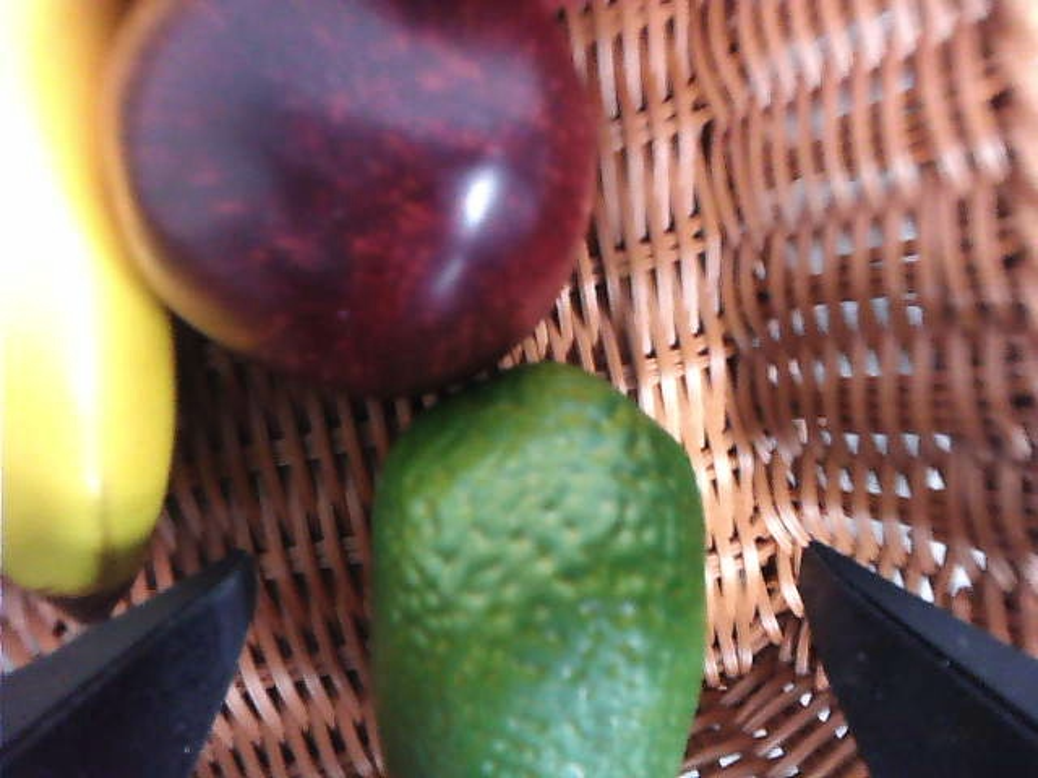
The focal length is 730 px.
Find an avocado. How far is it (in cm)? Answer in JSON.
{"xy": [544, 584], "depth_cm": 9.5}
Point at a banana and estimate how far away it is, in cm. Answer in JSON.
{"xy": [73, 324], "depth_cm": 10.8}
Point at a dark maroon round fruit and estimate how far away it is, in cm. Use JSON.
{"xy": [349, 179], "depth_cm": 8.7}
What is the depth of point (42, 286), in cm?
10.5
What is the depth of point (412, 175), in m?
0.09
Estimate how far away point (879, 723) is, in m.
0.10
